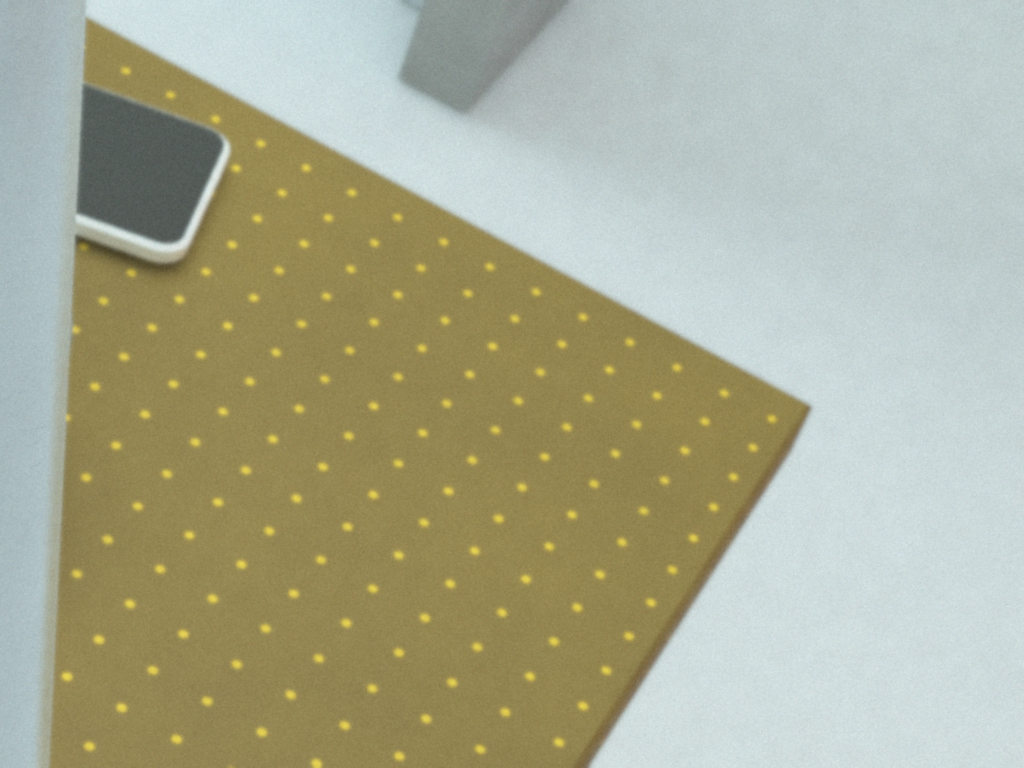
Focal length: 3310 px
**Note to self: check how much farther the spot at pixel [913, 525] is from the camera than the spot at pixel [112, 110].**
104.6 centimetres.

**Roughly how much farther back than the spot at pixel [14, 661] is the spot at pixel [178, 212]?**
55.9 centimetres.

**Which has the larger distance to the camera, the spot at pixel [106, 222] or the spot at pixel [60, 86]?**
The spot at pixel [106, 222].

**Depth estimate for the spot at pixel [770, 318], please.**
235.2 centimetres.

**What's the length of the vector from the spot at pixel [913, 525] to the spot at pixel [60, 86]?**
177.1 centimetres.

